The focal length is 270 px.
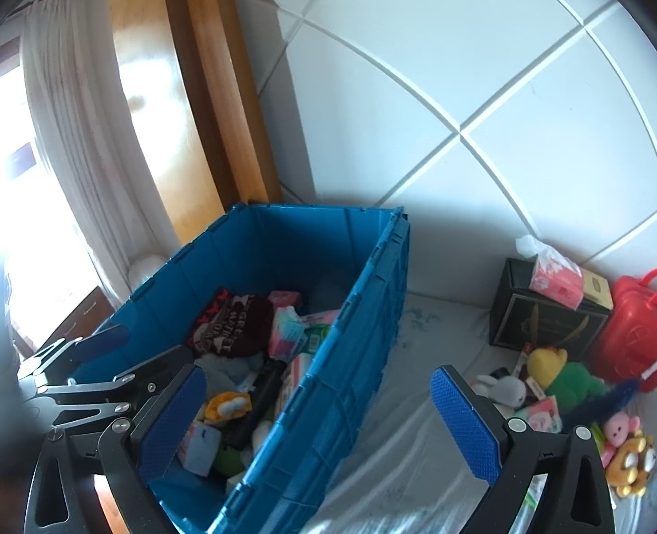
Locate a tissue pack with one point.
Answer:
(556, 277)

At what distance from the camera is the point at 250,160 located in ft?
1.922

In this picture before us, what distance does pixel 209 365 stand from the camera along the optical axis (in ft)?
1.382

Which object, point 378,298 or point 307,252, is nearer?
point 378,298

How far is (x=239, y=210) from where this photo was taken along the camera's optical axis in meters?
0.632

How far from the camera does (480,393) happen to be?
1.397ft

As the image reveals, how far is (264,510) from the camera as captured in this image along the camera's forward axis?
0.505 ft

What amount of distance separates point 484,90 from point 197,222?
806 millimetres

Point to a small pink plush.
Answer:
(618, 432)

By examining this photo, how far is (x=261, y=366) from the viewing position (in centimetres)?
47.6

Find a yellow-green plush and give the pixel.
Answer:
(564,374)

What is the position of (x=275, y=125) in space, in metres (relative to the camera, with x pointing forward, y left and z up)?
(0.620, 0.132, 0.361)

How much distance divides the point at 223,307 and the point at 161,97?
0.569 meters

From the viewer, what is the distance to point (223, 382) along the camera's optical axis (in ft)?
1.329

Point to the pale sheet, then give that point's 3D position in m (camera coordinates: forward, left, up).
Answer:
[413, 450], at (0.399, -0.160, -0.330)

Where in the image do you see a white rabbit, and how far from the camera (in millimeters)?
(507, 390), 385 millimeters

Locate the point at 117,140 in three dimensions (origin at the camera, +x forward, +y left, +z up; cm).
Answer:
(94.9, 103.4, 65.6)

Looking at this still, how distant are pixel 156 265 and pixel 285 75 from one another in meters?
1.028

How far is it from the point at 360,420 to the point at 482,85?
628 millimetres

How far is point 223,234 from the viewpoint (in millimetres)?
595

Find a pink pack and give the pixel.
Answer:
(542, 412)

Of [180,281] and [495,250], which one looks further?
[495,250]

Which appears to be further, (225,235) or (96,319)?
(96,319)
